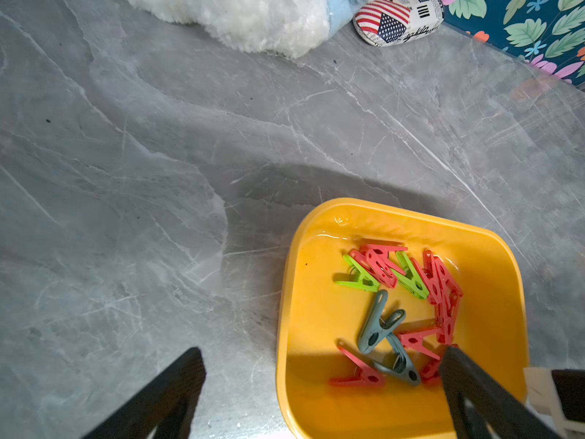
The sideways direction that takes the gripper toward the grey-blue clothespin near x=376, y=328 is right.
For the red clothespin near x=366, y=378 to line up with the gripper, a person would need to move it in this view to the left.
In order to be centred horizontally, the red peg near x=384, y=250 would have to be shifted to the left.
